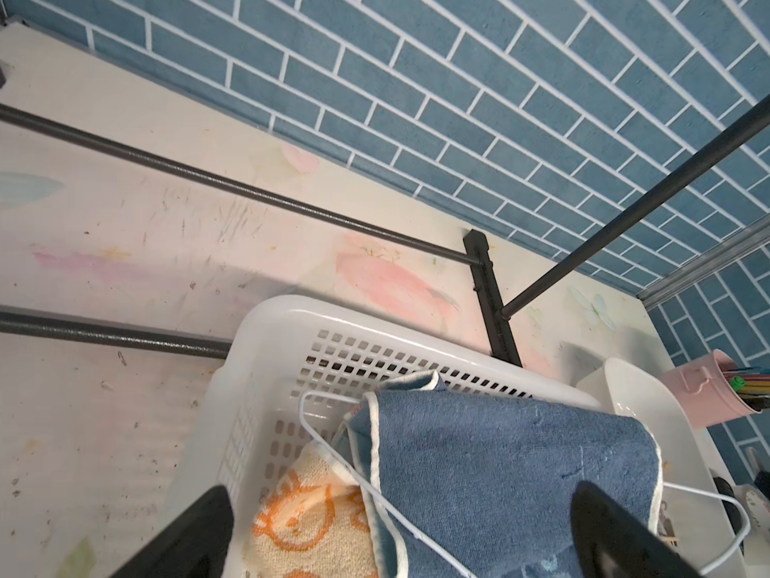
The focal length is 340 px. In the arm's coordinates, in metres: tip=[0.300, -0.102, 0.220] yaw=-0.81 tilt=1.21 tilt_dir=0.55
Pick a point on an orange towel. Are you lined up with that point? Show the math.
Orange towel: at (304, 516)
Spot straight below the gripper: (274, 543)
Error right in the image ≈ 0.015 m
Error up in the image ≈ 0.014 m
Image right, in the arm's axes = (cos(yaw), sin(yaw)) = (cos(-0.81), sin(-0.81)) = (0.689, -0.724)
Image up, in the arm's axes = (-sin(yaw), cos(yaw)) = (0.724, 0.689)
Move = error right × image right + error up × image up = 0.015 × (0.689, -0.724) + 0.014 × (0.724, 0.689) = (0.020, -0.001) m
Goal = tip + move = (0.300, -0.102) + (0.020, -0.001) = (0.320, -0.103) m
Distance to move = √(0.020² + (-0.001)²) = 0.02002 m
Lined up (within 0.02 m)? 0.02002 ≥ 0.02, so no
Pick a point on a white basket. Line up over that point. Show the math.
White basket: at (292, 314)
Spot straight below the gripper: (274, 543)
Error right in the image ≈ -0.025 m (as if seen from straight overhead; perspective puts the point's pixel right of the landing spot)
Error up in the image ≈ 0.112 m
Image right, in the arm's axes = (cos(yaw), sin(yaw)) = (cos(-0.81), sin(-0.81)) = (0.689, -0.724)
Image up, in the arm's axes = (-sin(yaw), cos(yaw)) = (0.724, 0.689)
Move = error right × image right + error up × image up = -0.025 × (0.689, -0.724) + 0.112 × (0.724, 0.689) = (0.064, 0.095) m
Goal = tip + move = (0.300, -0.102) + (0.064, 0.095) = (0.364, -0.007) m
Distance to move = √(0.064² + 0.095²) = 0.115 m
Lined up before the move (within 0.02 m)? 0.115 ≥ 0.02, so no
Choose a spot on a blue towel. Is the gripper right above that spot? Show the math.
Blue towel: at (494, 458)
Spot straight below the gripper: (274, 543)
Error right in the image ≈ 0.142 m
Error up in the image ≈ 0.052 m
Image right, in the arm's axes = (cos(yaw), sin(yaw)) = (cos(-0.81), sin(-0.81)) = (0.689, -0.724)
Image up, in the arm's axes = (-sin(yaw), cos(yaw)) = (0.724, 0.689)
Move = error right × image right + error up × image up = 0.142 × (0.689, -0.724) + 0.052 × (0.724, 0.689) = (0.135, -0.067) m
Goal = tip + move = (0.300, -0.102) + (0.135, -0.067) = (0.435, -0.169) m
Distance to move = √(0.135² + (-0.067)²) = 0.151 m
Lined up (within 0.02 m)? 0.151 ≥ 0.02, so no
